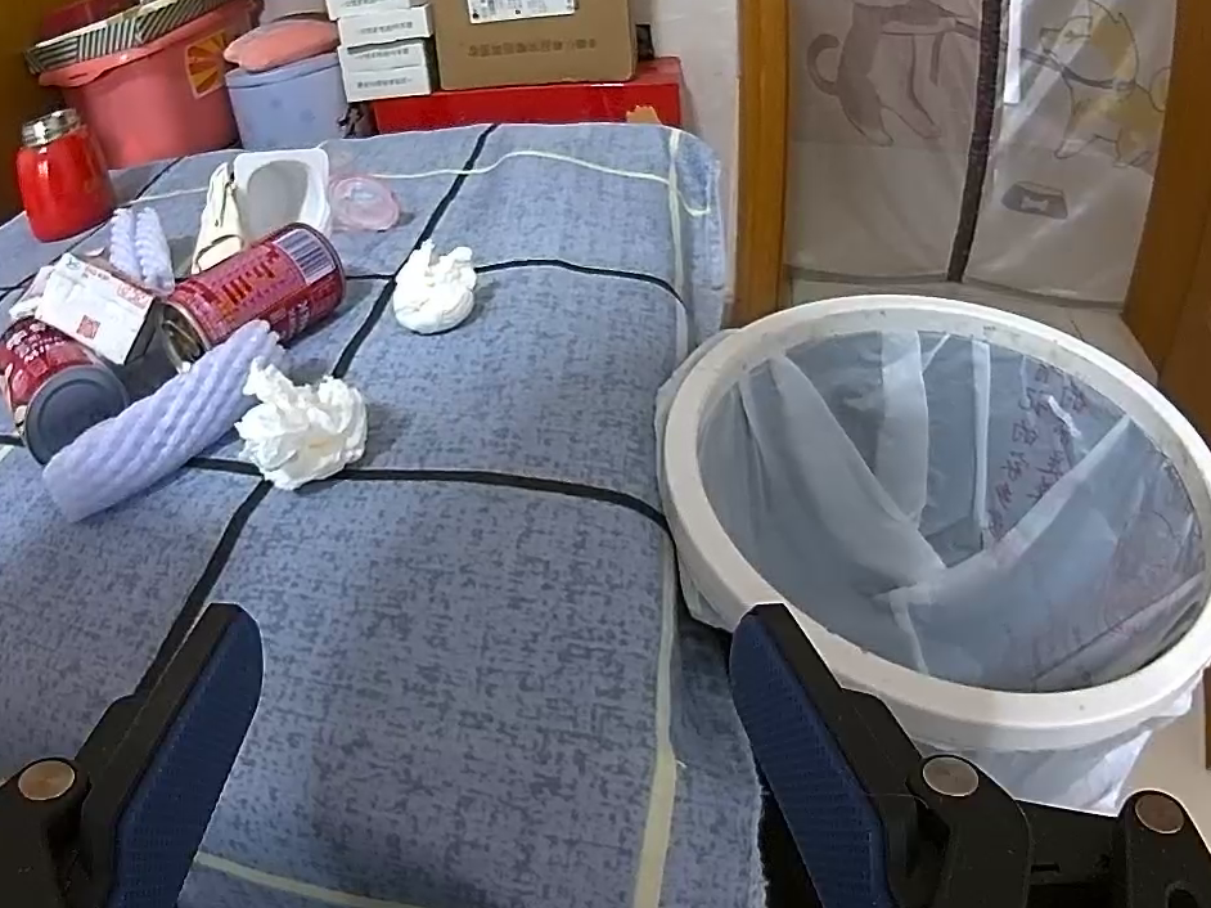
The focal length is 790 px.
| the white tissue at [306, 431] width estimate | 4.7 cm. |
| shallower of the white bin and the white tissue at [306, 431] | The white tissue. |
| spatial distance the white bin at [999, 536] to the white tissue at [306, 431] | 35.7 cm. |
